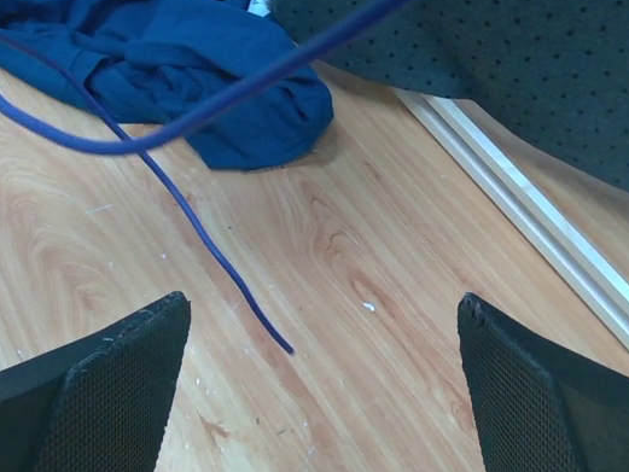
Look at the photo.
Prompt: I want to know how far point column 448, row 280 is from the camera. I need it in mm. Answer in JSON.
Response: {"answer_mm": 443}

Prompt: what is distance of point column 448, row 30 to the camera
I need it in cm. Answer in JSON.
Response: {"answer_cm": 43.6}

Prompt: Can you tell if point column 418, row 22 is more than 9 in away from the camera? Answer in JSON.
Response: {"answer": true}

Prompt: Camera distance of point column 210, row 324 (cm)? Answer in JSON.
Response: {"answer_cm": 40.0}

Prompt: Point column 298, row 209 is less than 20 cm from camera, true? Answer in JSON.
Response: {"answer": false}

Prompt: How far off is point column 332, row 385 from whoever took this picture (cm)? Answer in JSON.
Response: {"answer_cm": 38.6}

